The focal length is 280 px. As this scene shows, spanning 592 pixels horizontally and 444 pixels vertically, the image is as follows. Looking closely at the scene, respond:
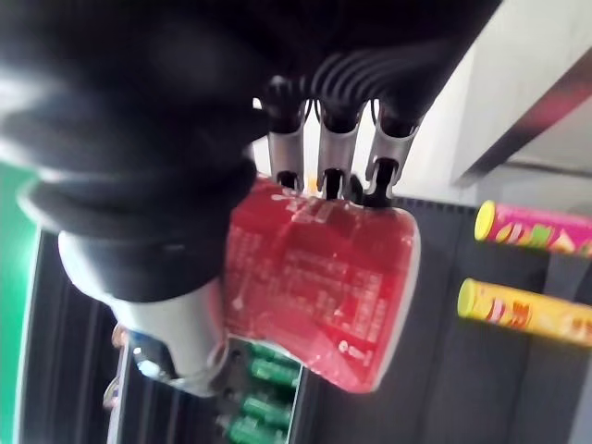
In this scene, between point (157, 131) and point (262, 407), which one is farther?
point (262, 407)

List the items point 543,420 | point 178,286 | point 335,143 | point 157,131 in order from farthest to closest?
1. point 543,420
2. point 335,143
3. point 178,286
4. point 157,131

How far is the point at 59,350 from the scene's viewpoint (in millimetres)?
806

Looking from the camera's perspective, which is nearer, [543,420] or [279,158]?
[279,158]

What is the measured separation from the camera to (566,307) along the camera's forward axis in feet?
1.50

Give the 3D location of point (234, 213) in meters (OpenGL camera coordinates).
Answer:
(-0.020, 0.007, -0.102)

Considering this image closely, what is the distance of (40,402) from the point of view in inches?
30.83

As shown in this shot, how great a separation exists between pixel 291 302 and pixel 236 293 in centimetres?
2.0

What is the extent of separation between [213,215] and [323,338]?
57 millimetres

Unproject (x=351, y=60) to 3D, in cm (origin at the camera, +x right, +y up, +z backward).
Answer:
(1.5, 4.1, -6.7)

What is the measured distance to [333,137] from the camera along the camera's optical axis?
12.6 centimetres

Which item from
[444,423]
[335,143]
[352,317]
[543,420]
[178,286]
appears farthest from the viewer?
[444,423]

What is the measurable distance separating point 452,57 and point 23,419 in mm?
1159

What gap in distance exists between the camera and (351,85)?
0.255ft

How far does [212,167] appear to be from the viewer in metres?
0.06

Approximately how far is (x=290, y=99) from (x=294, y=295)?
0.07m

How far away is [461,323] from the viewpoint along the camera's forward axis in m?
0.68

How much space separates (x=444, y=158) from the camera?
79.3 centimetres

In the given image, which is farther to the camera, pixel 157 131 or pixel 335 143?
pixel 335 143

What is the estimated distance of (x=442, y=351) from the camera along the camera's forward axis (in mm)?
685

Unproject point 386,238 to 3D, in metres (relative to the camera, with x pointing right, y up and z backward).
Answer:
(0.032, -0.002, -0.092)

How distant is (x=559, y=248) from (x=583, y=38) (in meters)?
0.34

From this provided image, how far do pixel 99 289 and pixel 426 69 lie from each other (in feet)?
0.31
